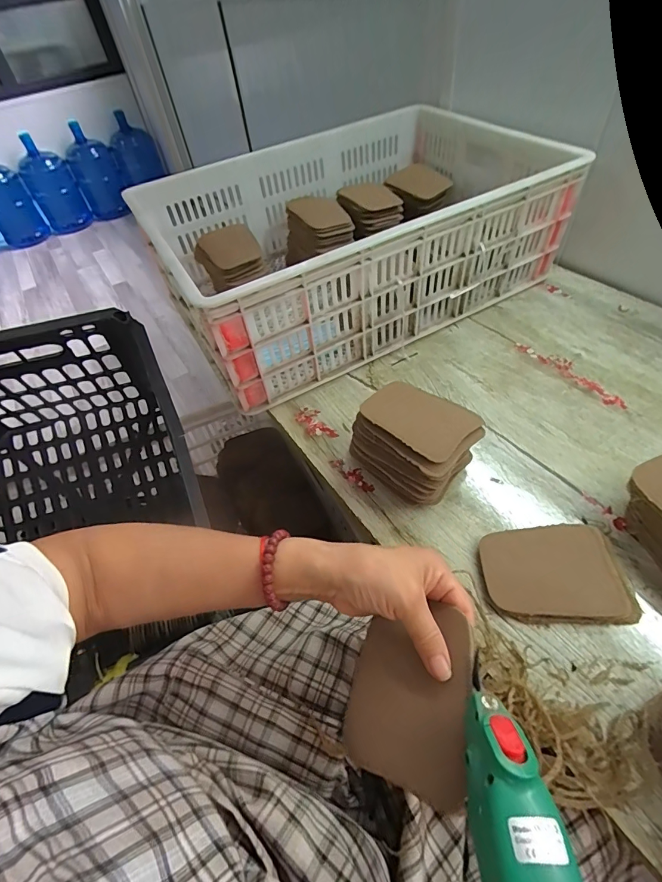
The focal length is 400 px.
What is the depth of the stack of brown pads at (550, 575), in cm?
38.5
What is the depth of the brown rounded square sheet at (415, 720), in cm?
28.0
